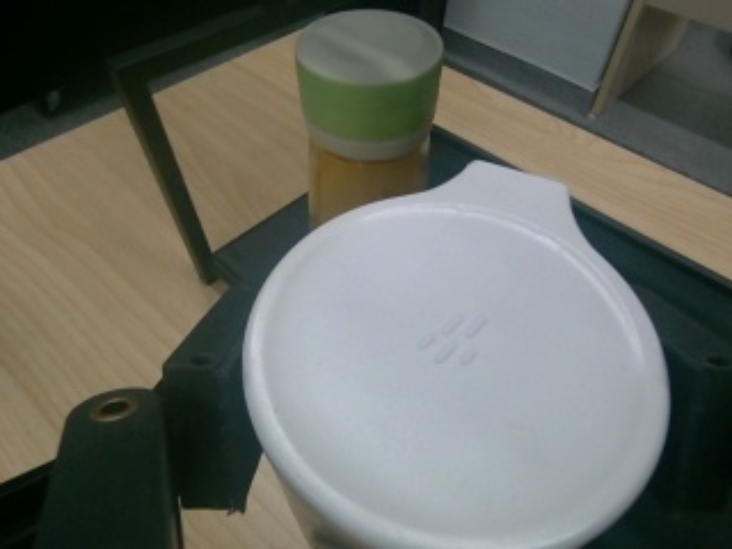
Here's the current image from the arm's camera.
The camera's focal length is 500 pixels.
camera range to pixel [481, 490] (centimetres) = 6.1
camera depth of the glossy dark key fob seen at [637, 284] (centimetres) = No glossy dark key fob visible.
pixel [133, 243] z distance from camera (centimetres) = 36.1
